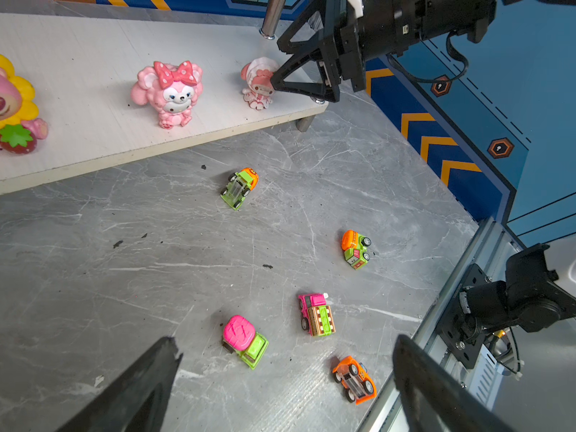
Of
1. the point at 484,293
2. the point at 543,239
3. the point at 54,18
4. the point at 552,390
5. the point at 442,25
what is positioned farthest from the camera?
the point at 543,239

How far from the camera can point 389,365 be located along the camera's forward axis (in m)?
0.328

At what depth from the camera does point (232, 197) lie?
32.5cm

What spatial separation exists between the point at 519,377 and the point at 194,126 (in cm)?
61.5

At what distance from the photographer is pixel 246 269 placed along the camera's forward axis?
305 mm

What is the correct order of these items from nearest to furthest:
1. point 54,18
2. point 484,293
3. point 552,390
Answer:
1. point 54,18
2. point 484,293
3. point 552,390

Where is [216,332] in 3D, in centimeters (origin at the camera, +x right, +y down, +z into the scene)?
(-7.7, 11.7, 26.2)

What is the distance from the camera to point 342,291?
0.349m

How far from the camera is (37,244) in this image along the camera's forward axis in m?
0.231

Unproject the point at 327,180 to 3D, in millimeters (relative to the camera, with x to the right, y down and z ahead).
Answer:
(70, -61, 440)

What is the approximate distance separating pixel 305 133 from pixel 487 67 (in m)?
0.439

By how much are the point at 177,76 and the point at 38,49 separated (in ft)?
0.537

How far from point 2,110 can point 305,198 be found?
0.331m

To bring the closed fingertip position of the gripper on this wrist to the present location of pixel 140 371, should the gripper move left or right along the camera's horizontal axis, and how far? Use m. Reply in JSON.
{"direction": "left", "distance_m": 0.042}

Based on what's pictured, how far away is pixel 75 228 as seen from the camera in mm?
249

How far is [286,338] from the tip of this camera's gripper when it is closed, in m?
0.212

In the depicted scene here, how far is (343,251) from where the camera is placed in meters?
0.381

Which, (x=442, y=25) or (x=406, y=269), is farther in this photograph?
(x=406, y=269)

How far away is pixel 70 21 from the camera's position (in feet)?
0.923

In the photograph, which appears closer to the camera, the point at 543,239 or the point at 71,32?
the point at 71,32

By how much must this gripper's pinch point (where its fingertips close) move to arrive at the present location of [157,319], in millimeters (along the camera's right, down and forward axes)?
(-130, 48, 150)

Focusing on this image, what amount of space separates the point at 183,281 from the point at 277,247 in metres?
0.125

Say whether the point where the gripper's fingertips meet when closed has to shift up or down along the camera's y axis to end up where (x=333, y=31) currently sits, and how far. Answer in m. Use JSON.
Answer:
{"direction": "up", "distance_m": 0.211}

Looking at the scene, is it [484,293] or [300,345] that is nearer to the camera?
[300,345]

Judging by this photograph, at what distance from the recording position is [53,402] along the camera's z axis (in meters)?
0.192

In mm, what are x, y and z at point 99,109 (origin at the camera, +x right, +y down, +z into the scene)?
(-196, -103, 247)

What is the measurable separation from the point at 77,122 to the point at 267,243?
237 millimetres
